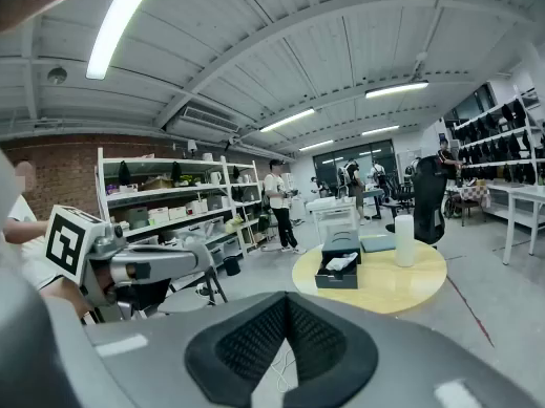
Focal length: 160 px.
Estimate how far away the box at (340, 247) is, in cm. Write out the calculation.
Real size ≈ 15.0 cm
Edges: (322, 247), (359, 247)
Size in the image = 359 - 322 = 37 px
Distance from the camera = focal length × real size / size in the image = 160 × 15.0 / 37 = 64.9 cm
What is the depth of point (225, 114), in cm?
282.4
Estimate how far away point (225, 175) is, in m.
2.848
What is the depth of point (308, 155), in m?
5.307
